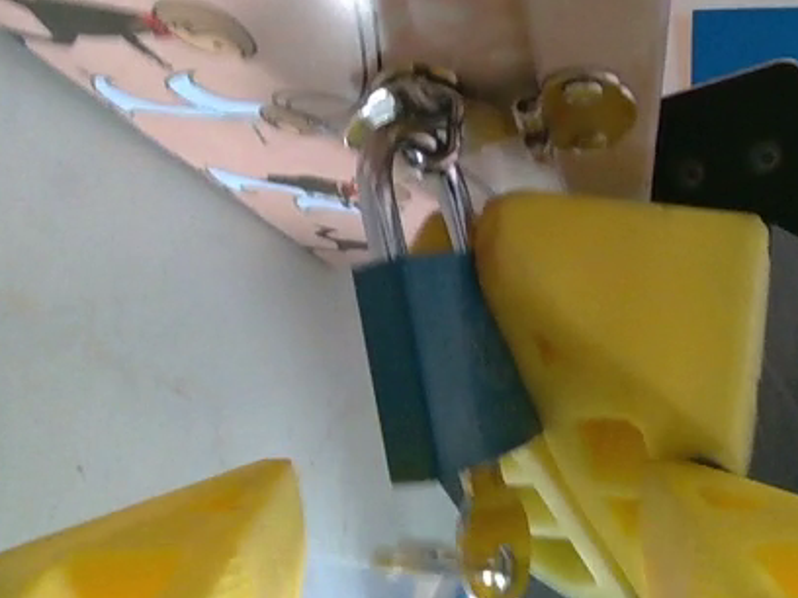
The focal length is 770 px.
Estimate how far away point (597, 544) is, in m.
0.10
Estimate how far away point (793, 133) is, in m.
0.17
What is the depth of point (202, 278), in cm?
15.4
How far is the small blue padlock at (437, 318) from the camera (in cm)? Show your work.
Physical size: about 4.0 cm
Endpoints: (396, 122), (469, 468)
Size in pixels = sqrt((469 - 396)^2 + (468 - 122)^2) = 354 px
Depth = focal length * physical size / size in pixels = 770 * 4.0 / 354 = 8.7 cm
